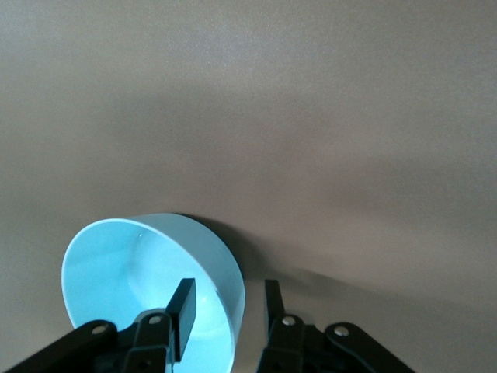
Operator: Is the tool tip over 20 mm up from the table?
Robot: yes
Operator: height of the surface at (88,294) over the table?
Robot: It's 33 mm up.
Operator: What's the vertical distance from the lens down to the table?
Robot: It's 161 mm up.
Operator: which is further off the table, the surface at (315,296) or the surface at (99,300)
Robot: The surface at (99,300) is higher.
